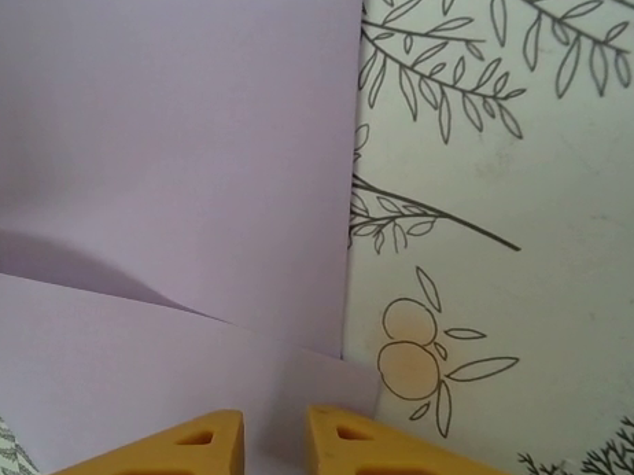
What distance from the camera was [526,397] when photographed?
7.8cm

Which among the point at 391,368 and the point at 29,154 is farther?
the point at 29,154

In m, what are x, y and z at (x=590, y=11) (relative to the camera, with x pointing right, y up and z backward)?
(0.034, 0.028, -0.070)

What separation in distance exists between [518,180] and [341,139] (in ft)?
0.092

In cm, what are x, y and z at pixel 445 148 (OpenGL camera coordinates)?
(1.9, 1.3, -8.1)

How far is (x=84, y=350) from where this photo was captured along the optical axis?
0.123 metres

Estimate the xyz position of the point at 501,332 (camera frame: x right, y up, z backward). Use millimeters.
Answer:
(26, -14, -79)

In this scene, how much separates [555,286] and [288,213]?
4.3cm

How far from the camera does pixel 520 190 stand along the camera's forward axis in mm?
76

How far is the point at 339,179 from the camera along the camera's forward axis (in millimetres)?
90

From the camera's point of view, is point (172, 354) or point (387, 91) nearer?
point (387, 91)

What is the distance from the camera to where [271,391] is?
0.325ft

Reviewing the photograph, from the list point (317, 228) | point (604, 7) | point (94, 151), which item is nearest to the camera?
point (604, 7)

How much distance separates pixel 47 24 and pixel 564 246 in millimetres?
120

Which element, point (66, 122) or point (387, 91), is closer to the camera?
point (387, 91)

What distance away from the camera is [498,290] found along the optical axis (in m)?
0.079

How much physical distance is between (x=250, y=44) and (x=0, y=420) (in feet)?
0.449

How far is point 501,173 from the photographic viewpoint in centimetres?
7.7

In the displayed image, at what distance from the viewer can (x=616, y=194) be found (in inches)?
2.77

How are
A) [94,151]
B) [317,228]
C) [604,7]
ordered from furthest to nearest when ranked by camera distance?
1. [94,151]
2. [317,228]
3. [604,7]

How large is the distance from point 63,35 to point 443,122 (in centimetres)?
9.2

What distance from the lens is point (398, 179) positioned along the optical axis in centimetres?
8.5

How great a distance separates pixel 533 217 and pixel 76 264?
98mm
